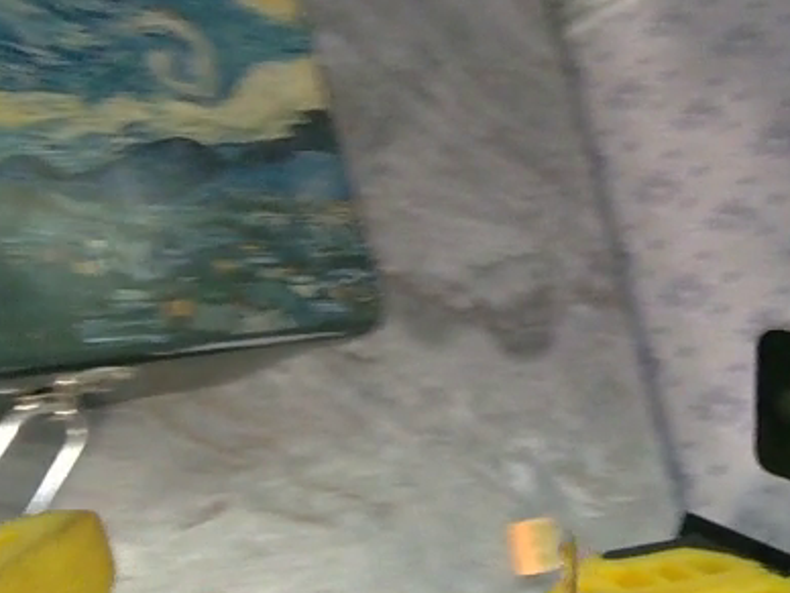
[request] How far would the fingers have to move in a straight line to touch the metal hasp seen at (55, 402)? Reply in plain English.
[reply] Around 18.0 centimetres, I'd say.
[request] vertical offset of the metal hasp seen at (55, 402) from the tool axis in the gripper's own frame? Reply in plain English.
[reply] Go 6.4 centimetres down.
